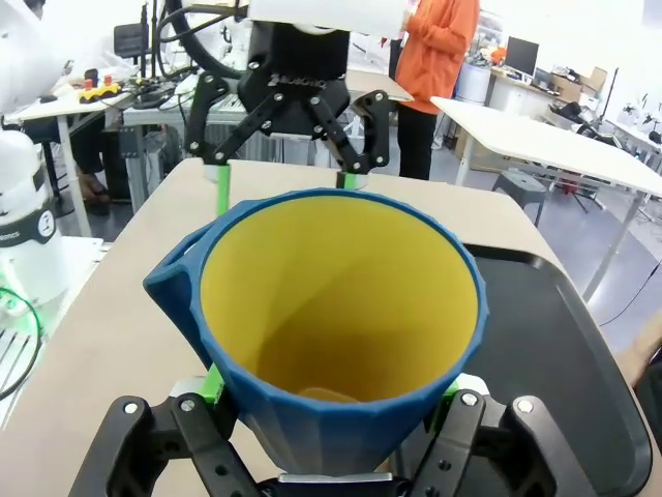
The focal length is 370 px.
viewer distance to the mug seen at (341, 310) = 5.6 inches
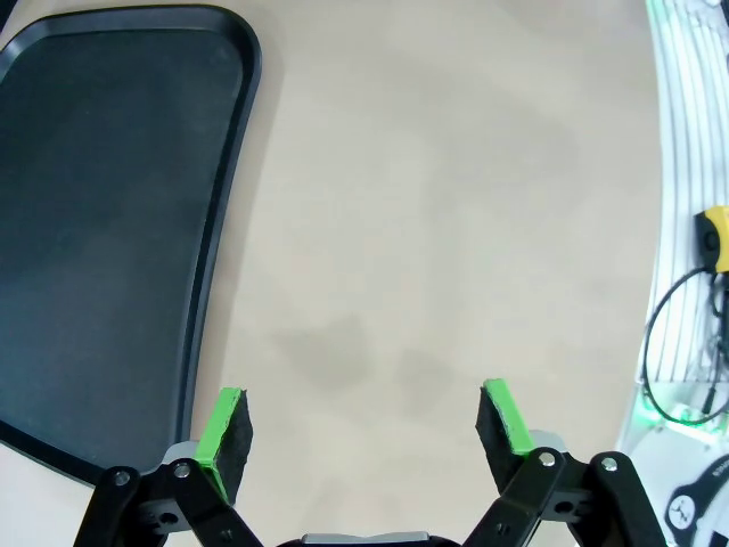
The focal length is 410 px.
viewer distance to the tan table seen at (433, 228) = 9.8 inches
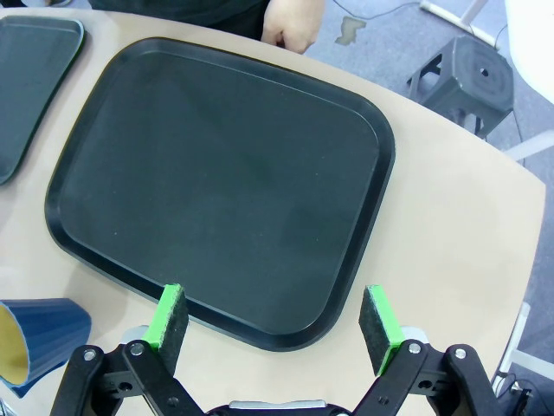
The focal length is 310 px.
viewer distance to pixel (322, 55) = 49.2 inches
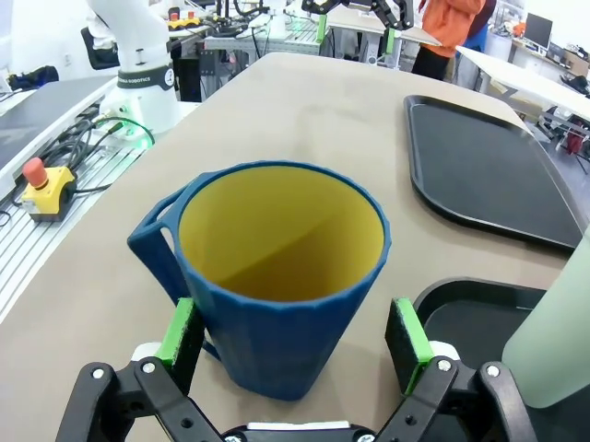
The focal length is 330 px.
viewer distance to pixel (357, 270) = 5.5 inches
